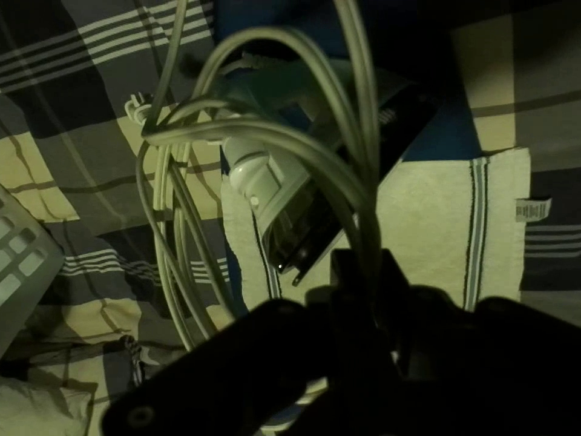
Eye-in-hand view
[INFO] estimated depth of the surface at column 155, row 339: 72.7 centimetres
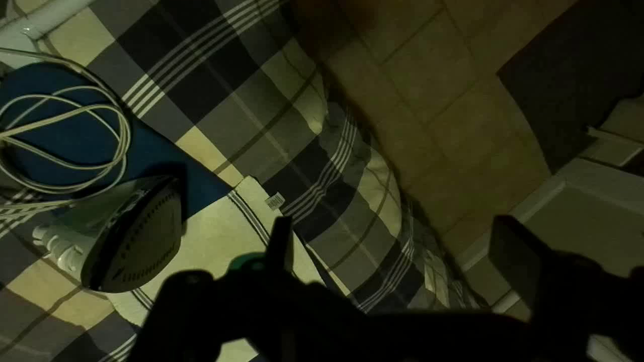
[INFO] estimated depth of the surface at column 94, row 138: 53.9 centimetres
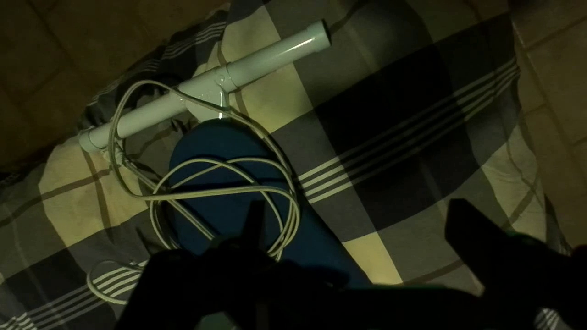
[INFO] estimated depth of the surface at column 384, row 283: 39.9 centimetres
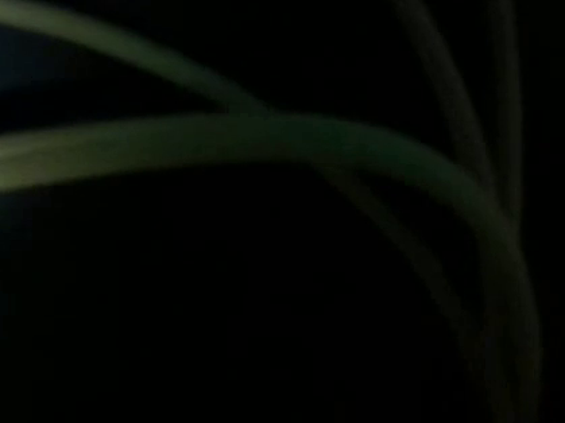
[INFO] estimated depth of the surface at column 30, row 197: 14.2 centimetres
